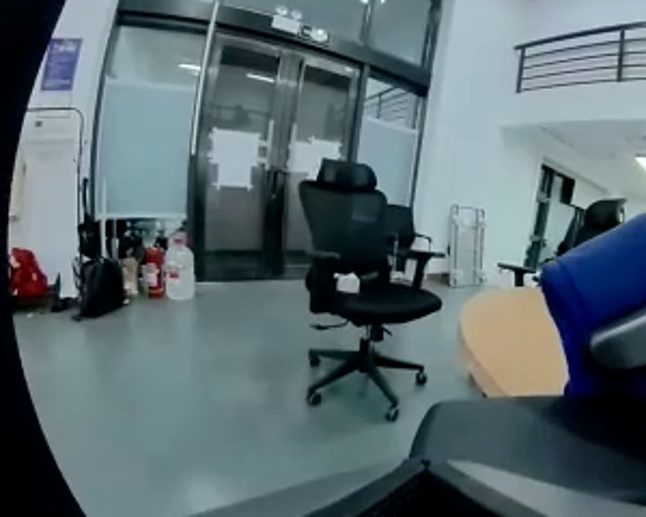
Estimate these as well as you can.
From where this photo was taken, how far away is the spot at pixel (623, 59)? 2.45 meters.
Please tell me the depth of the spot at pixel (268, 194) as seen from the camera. 3.47 meters.
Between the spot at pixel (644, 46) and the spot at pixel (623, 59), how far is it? 0.30 meters.
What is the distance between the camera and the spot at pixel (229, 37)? 3.05 meters.
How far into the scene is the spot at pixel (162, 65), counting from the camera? 2.94 meters.
